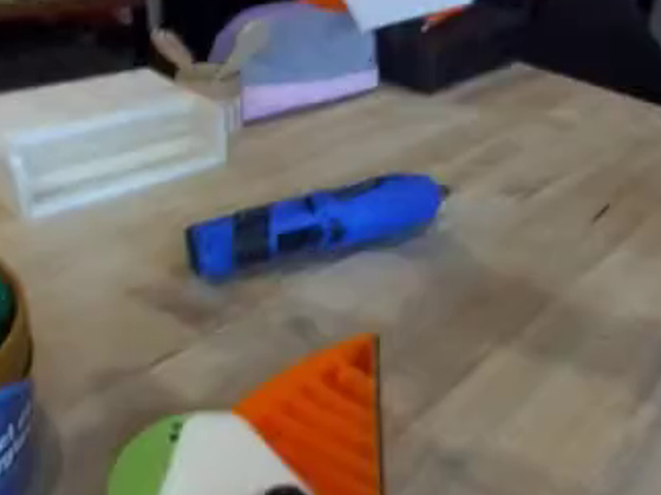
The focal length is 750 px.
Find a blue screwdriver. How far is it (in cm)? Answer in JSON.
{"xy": [345, 218], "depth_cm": 52.8}
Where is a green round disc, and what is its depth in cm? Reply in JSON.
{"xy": [140, 467], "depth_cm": 34.2}
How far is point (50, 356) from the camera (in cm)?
42.5
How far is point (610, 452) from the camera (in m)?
0.419
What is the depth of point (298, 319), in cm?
48.2
